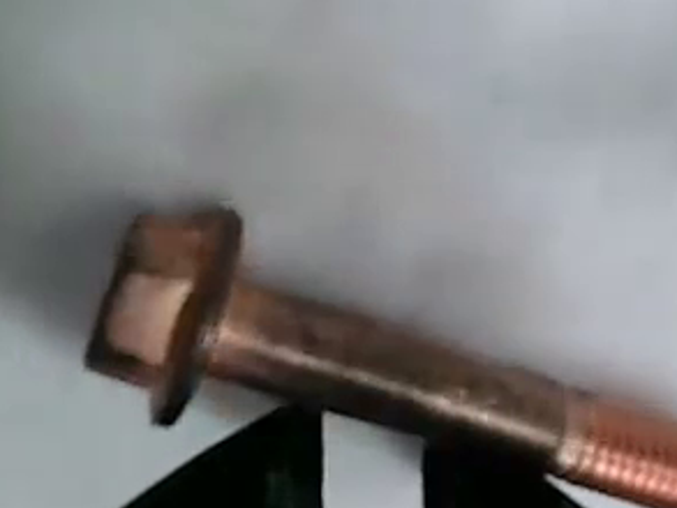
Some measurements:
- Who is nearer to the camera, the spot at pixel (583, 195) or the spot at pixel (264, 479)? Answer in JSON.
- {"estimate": "spot at pixel (583, 195)"}
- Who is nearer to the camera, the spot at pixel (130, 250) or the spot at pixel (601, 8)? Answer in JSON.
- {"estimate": "spot at pixel (601, 8)"}
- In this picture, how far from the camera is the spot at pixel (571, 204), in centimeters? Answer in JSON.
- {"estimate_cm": 9.4}
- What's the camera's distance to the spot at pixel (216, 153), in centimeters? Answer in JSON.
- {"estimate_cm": 9.7}
